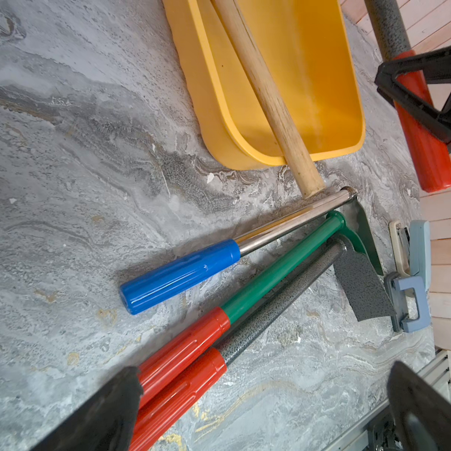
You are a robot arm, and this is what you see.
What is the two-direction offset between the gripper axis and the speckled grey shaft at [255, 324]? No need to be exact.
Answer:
left 1 centimeter, down 11 centimeters
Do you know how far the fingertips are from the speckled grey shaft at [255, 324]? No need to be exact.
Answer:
approximately 17 centimeters
